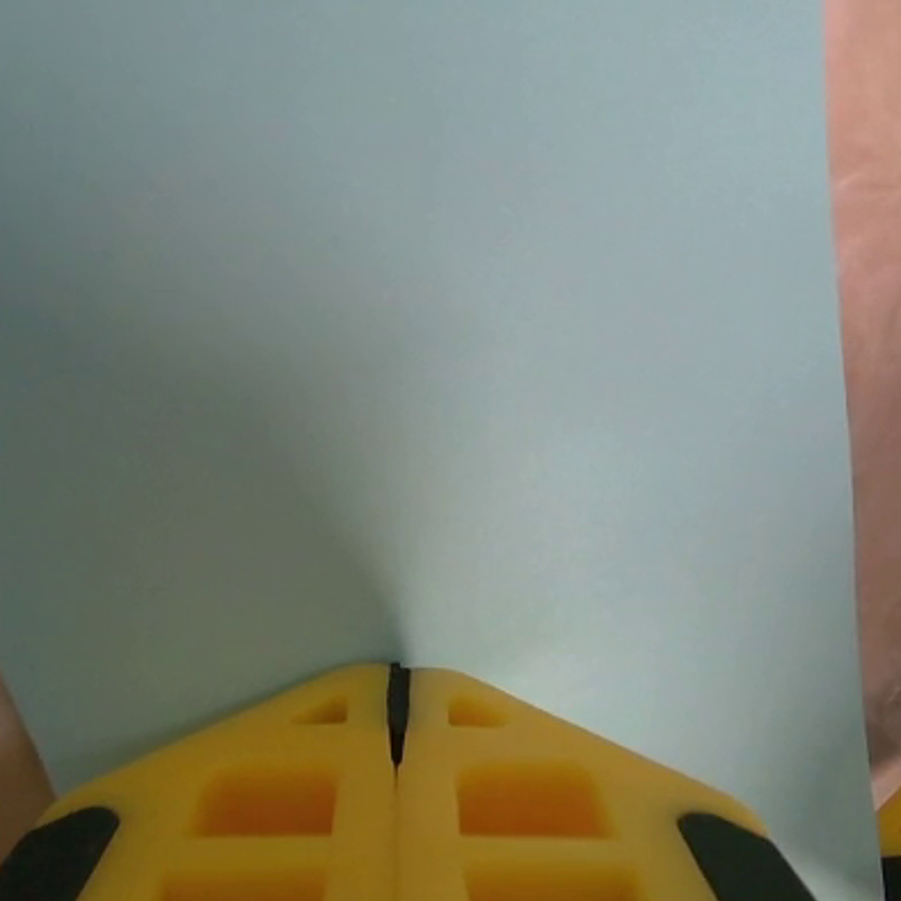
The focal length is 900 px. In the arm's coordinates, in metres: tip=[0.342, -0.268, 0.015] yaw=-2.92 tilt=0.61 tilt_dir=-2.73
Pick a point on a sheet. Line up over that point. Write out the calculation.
Sheet: at (357, 243)
Spot straight below the gripper: (389, 707)
Error right in the picture ≈ -0.004 m
Error up in the picture ≈ 0.049 m
Picture right, in the arm's axes = (cos(yaw), sin(yaw)) = (cos(-2.92), sin(-2.92)) = (-0.976, -0.220)
Picture up, in the arm's axes = (-sin(yaw), cos(yaw)) = (0.220, -0.976)
Move = error right · picture right + error up · picture up = -0.004 · (-0.976, -0.220) + 0.049 · (0.220, -0.976) = (0.015, -0.047) m
Target = tip + move = (0.342, -0.268) + (0.015, -0.047) = (0.357, -0.315) m
Distance to move = √(0.015² + (-0.047)²) = 0.049 m
Lined up before the move (within 0.02 m)? 0.049 ≥ 0.02, so no
